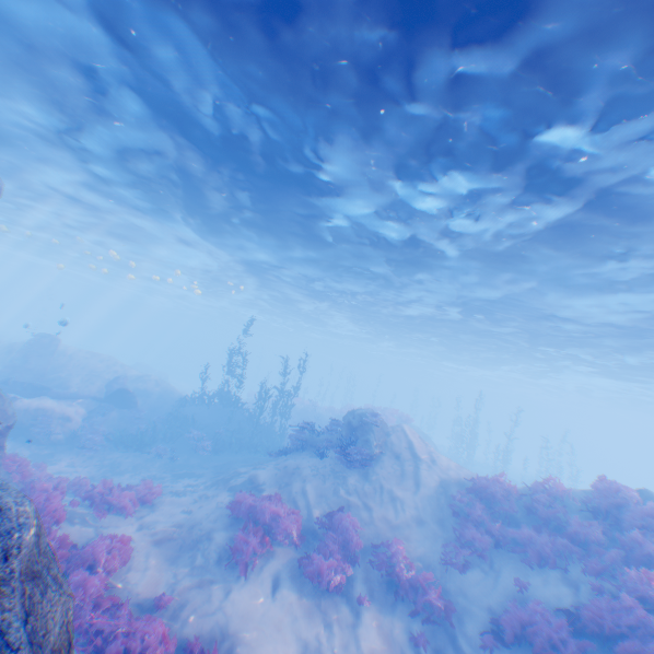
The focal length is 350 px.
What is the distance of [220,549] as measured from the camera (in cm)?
1014

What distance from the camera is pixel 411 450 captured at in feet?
51.7

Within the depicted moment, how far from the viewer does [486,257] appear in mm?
15979

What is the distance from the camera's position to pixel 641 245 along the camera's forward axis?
12.2 m

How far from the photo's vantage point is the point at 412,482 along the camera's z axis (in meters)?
13.9

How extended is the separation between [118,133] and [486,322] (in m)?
24.8

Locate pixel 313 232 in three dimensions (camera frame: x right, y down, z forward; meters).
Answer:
(-0.70, -4.81, 17.94)

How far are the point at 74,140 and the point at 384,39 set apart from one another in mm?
13884

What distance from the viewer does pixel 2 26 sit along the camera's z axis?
9.55 m

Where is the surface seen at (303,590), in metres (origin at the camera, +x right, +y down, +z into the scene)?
(-0.64, 7.18, 9.40)

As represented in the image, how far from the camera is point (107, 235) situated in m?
28.8

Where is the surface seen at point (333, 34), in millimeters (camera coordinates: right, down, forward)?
(125, -6186, 7534)

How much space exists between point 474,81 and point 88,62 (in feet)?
34.5

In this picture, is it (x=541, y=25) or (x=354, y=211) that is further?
(x=354, y=211)

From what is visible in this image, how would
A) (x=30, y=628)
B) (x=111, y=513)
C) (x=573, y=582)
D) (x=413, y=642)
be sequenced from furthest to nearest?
1. (x=111, y=513)
2. (x=573, y=582)
3. (x=413, y=642)
4. (x=30, y=628)

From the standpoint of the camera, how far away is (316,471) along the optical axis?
47.1 feet

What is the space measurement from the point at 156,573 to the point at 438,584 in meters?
8.14

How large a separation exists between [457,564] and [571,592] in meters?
2.98

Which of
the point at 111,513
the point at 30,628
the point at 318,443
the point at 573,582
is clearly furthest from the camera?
the point at 318,443

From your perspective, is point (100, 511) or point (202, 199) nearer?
point (100, 511)

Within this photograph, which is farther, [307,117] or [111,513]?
[111,513]

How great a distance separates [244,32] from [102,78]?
5578 millimetres

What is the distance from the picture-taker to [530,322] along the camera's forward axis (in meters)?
23.7
